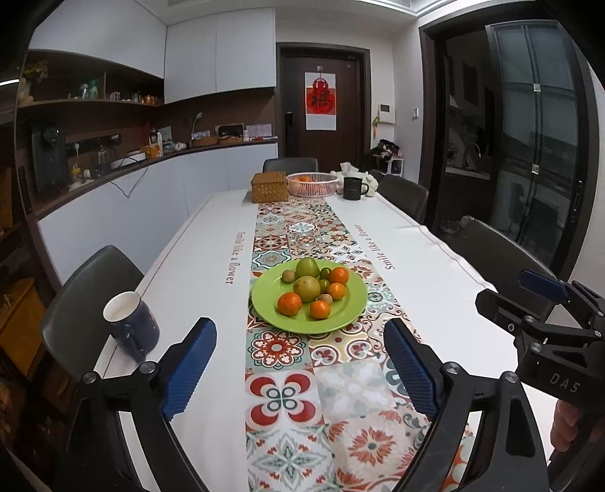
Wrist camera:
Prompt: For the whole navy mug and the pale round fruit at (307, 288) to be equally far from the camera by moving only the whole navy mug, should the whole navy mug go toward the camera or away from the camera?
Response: away from the camera

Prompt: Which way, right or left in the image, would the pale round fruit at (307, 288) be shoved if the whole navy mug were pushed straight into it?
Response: right

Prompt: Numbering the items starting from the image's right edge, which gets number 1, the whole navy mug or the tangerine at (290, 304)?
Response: the tangerine

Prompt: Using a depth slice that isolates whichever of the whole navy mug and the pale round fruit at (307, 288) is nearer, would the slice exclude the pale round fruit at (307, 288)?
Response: yes

